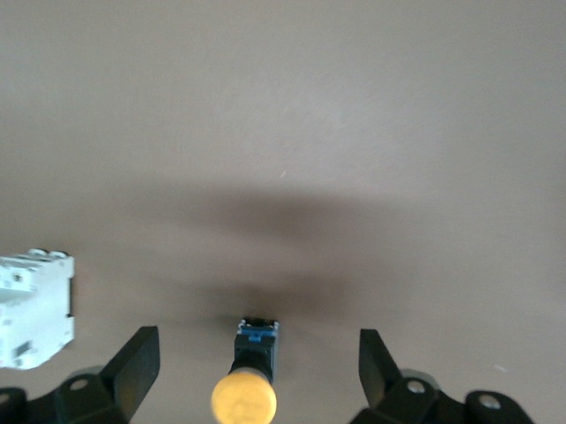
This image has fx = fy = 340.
Q1. How far in the gripper's pointing direction does the yellow button near [244, 399] lie beyond the fingertips? (Unit: cm) Format: JSON
A1. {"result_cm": 2.7}

Q2. Sighting down the gripper, is the yellow button near [244, 399] within 2.5 centimeters of that line? Format: JSON
A2. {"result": false}

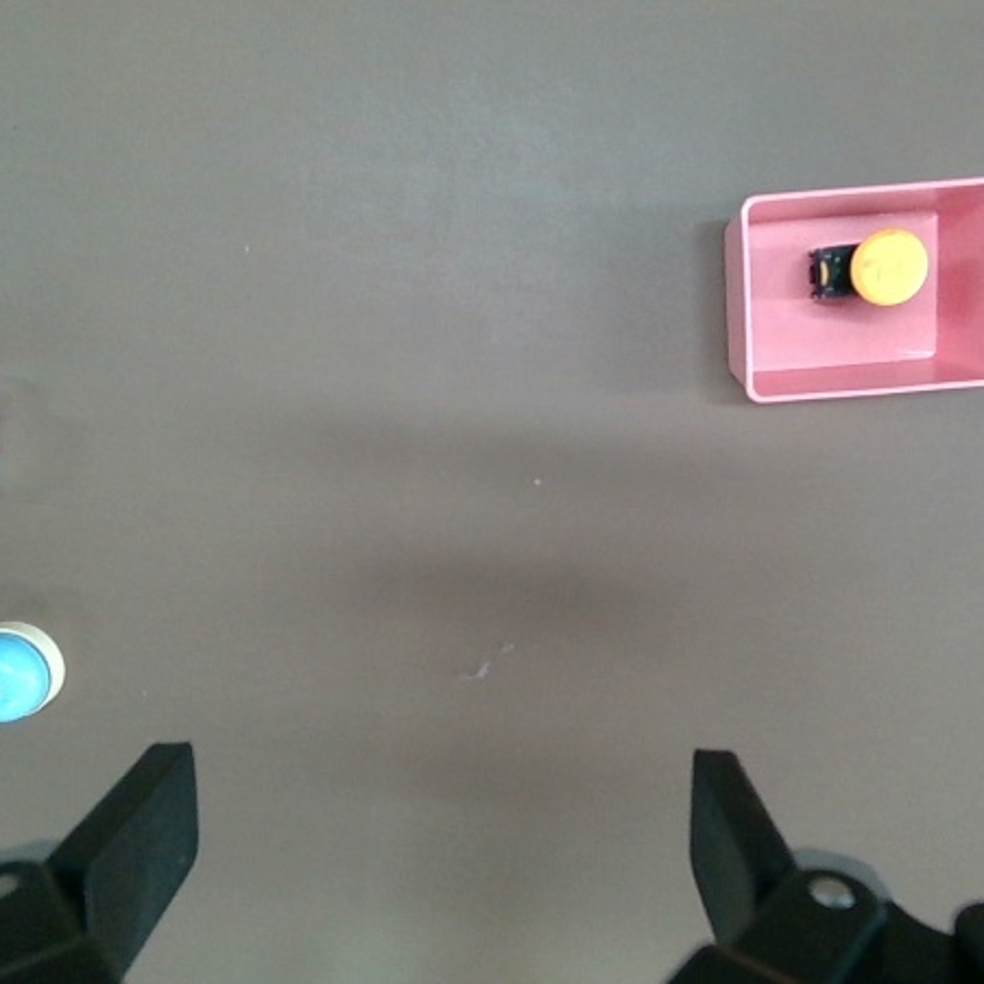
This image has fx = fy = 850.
Q3. How far in the gripper's pointing direction does the yellow button near [891, 258] lie beyond the fingertips? (Unit: cm) Format: JSON
A3. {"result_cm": 28.3}

